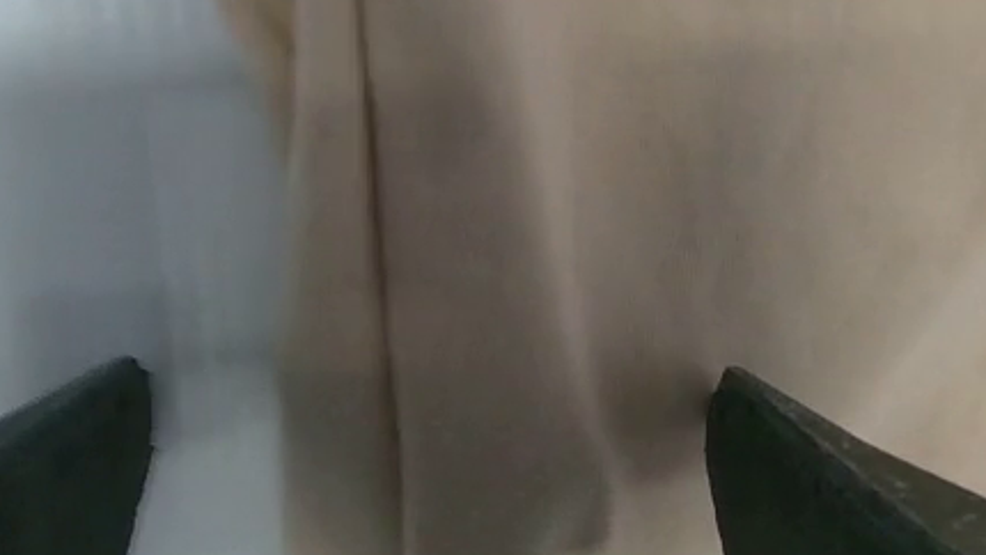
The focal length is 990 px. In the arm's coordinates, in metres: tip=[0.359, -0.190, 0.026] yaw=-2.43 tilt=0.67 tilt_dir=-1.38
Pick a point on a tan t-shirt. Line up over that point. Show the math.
Tan t-shirt: at (783, 53)
Going straight down, the gripper lands at: (426, 381)
Offset right in the picture ≈ 0.054 m
Offset up in the picture ≈ 0.047 m
Picture right, in the arm's axes = (cos(yaw), sin(yaw)) = (cos(-2.43), sin(-2.43)) = (-0.757, -0.653)
Picture up, in the arm's axes = (-sin(yaw), cos(yaw)) = (0.653, -0.757)
Move = offset right × picture right + offset up × picture up = 0.054 × (-0.757, -0.653) + 0.047 × (0.653, -0.757) = (-0.010, -0.071) m
Target = tip + move = (0.359, -0.190) + (-0.010, -0.071) = (0.349, -0.261) m
Length of the move = √((-0.010)² + (-0.071)²) = 0.072 m
Lined up before moving (within 0.02 m)? 0.072 ≥ 0.02, so no
